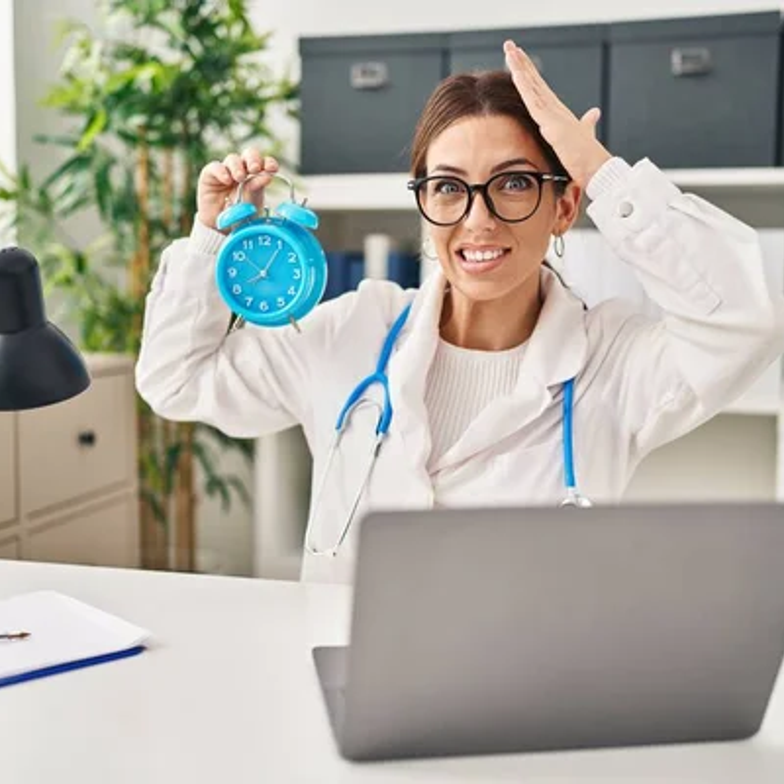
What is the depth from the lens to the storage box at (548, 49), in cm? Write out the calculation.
Edge pixels: (448, 70), (604, 70)
Actual size across the view: about 33.2 cm
Size in the image = 604 - 448 = 156 px
Focal length: about 1090 px
Distance = focal length * actual size / size in the image = 1090 * 33.2 / 156 = 232.0 cm
